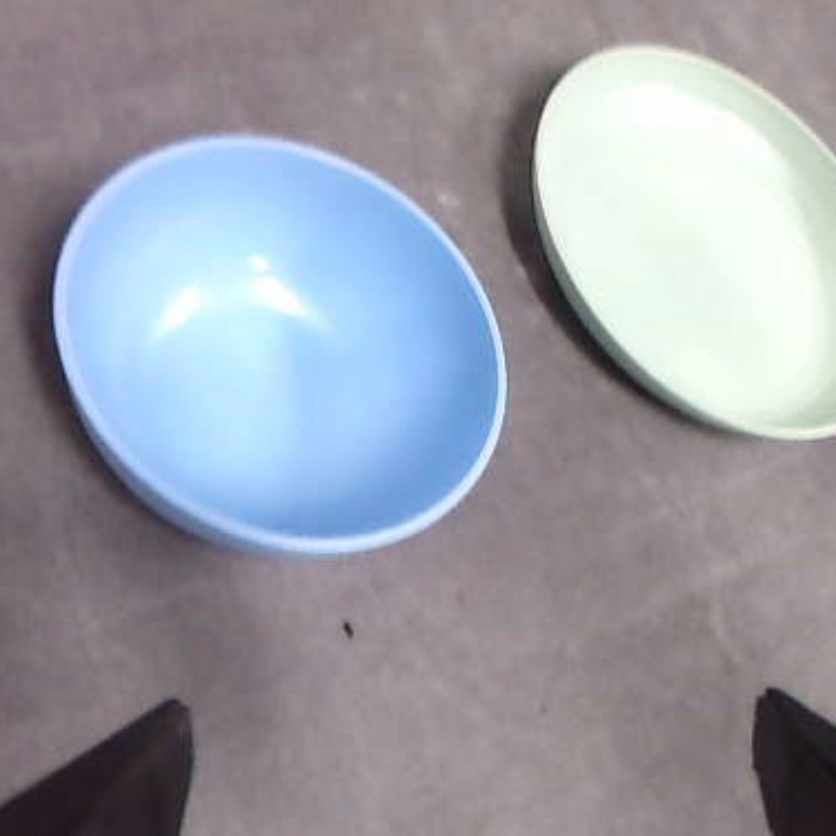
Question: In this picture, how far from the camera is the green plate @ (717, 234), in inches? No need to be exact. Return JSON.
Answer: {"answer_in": 19}

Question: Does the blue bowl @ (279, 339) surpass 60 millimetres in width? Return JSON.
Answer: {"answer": true}

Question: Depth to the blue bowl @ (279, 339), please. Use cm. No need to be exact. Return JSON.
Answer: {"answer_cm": 35}

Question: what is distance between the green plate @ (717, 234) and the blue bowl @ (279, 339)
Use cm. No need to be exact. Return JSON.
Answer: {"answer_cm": 24}

